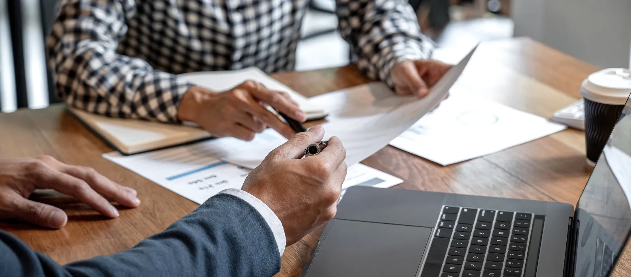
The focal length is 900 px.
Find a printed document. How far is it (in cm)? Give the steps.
Pixel: (216, 174)
Edges: (105, 156), (400, 182)
Size in pixels = √((400 - 105)² + (182 - 156)²) = 296 px
True size ≈ 34.2 cm
Depth = focal length × true size / size in pixels = 900 × 34.2 / 296 = 104.0 cm
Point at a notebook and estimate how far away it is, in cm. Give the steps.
Pixel: (185, 132)
Edges: (96, 133), (296, 92)
Size in pixels = √((296 - 96)² + (133 - 92)²) = 204 px
True size ≈ 26.3 cm
Depth = focal length × true size / size in pixels = 900 × 26.3 / 204 = 116.0 cm
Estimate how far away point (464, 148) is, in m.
1.084
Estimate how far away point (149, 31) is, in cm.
140.8
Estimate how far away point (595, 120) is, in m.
1.009
